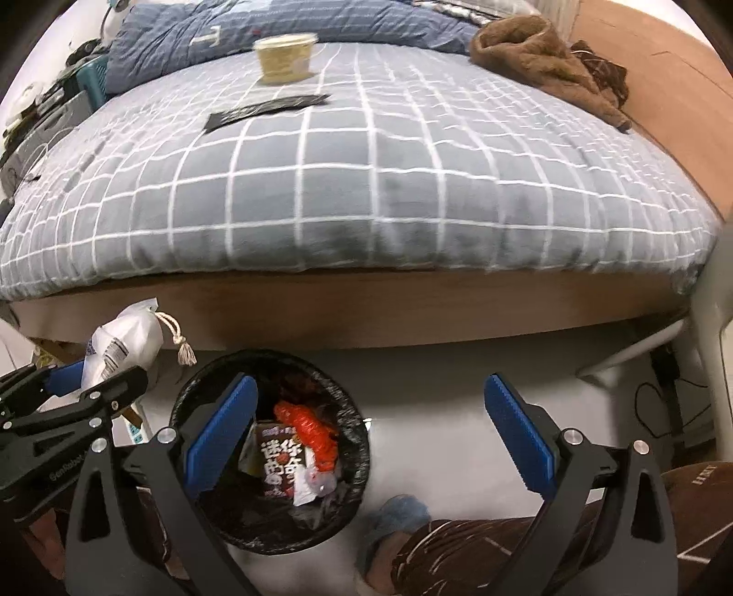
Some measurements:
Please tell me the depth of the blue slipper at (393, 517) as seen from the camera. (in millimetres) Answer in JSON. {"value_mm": 409}
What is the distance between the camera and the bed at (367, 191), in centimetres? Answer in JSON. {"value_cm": 17.6}
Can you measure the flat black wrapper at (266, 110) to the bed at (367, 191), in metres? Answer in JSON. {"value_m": 0.132}
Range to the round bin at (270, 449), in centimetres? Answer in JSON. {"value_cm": 43.2}
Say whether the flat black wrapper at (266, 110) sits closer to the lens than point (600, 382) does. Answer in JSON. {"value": true}
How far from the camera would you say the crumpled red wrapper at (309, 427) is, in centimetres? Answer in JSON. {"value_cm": 43.2}
